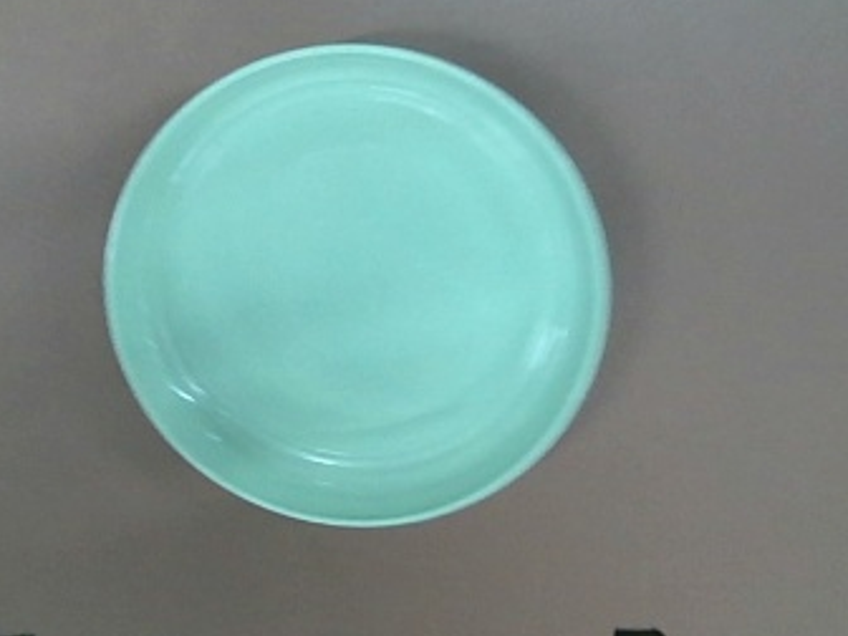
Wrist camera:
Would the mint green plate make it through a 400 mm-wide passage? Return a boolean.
True
